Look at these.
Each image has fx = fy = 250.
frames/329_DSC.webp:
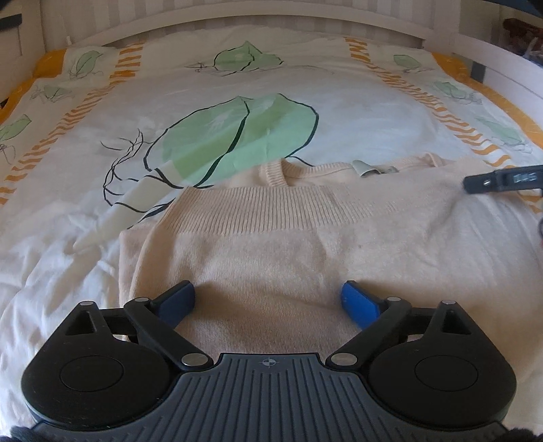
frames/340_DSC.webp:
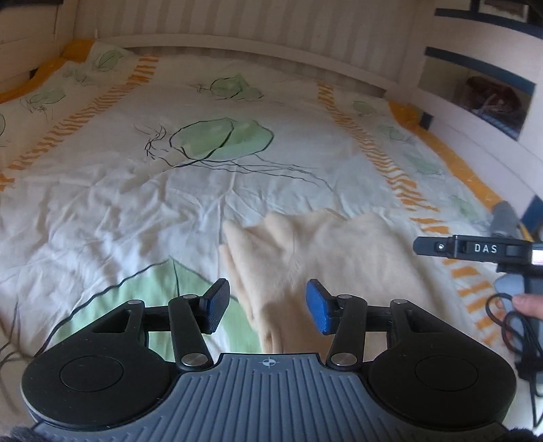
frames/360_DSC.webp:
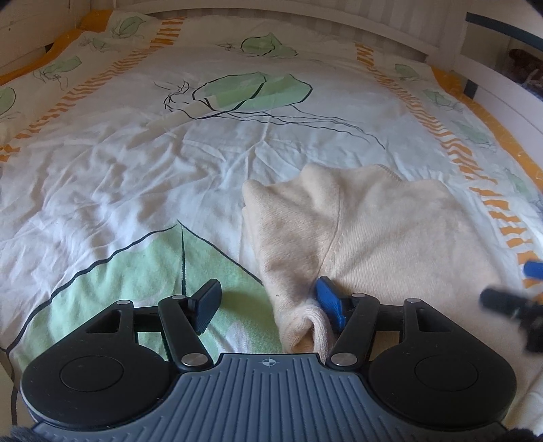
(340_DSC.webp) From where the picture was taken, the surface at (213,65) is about 90.8 cm away.
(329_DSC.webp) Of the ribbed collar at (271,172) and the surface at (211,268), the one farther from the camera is the ribbed collar at (271,172).
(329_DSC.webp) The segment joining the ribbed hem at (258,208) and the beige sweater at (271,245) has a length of 3.9 cm.
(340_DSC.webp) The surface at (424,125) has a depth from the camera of 102.3 cm.
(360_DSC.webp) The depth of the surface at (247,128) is 31.7 cm.
